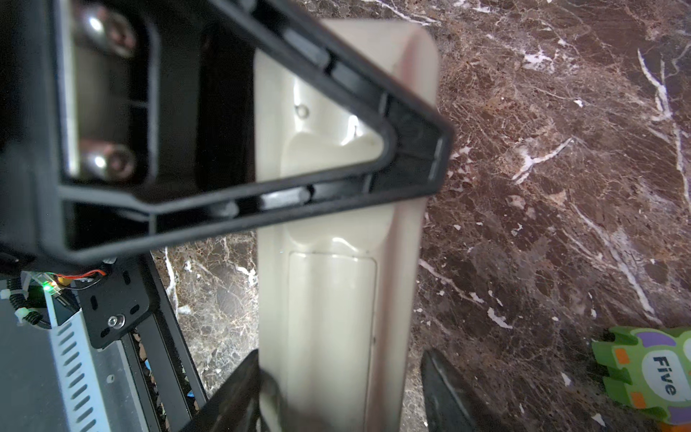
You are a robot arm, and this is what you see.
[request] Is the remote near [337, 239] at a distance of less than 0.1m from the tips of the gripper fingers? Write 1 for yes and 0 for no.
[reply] 1
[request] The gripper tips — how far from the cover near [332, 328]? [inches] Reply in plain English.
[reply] From the end effector fingertips to the cover near [332, 328] it is 1.5in.
